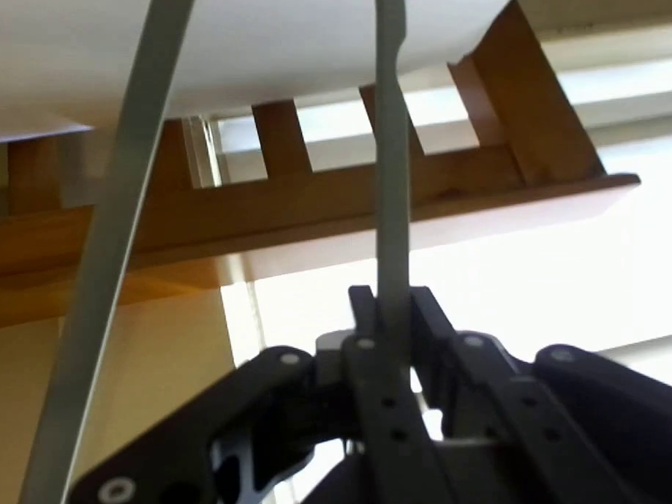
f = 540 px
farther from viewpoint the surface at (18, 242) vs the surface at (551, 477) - the surface at (18, 242)
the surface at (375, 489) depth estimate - 75 mm
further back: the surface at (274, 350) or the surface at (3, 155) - the surface at (3, 155)
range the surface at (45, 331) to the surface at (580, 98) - 659 mm
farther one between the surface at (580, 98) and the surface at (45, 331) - the surface at (580, 98)
